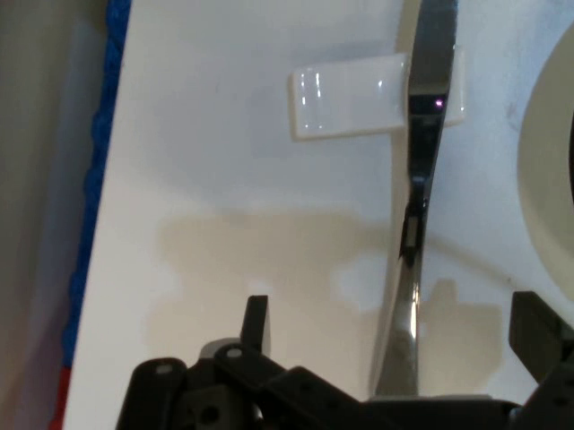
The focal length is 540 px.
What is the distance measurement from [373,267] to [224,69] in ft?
0.382

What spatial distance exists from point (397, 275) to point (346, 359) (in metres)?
0.049

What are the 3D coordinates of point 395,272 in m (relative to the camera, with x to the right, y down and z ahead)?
(0.050, 0.027, 0.252)

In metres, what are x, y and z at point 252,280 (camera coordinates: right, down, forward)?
(-0.017, 0.032, 0.263)

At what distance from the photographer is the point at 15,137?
20.67 inches

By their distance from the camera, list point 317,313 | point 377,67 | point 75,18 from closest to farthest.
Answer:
point 377,67, point 317,313, point 75,18

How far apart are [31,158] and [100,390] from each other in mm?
344

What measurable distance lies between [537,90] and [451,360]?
0.126 meters

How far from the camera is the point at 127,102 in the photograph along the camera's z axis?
0.866ft

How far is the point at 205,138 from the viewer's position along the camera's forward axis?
10.23 inches

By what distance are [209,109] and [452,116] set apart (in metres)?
0.111

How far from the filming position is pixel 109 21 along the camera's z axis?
18.18 inches

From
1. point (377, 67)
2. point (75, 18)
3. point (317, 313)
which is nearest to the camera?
point (377, 67)

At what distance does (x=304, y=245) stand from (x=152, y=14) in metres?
0.131

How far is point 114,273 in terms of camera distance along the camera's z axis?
274mm

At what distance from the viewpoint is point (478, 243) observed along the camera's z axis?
0.803 feet

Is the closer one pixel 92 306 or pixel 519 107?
pixel 519 107

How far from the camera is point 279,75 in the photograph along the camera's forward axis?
9.92 inches

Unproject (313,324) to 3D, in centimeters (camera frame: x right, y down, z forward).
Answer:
(1.2, 5.3, 26.0)

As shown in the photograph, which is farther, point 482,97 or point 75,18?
point 75,18

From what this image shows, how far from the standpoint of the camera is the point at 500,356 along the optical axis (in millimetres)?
248

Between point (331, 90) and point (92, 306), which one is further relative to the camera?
point (92, 306)

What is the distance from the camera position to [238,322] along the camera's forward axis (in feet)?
0.874
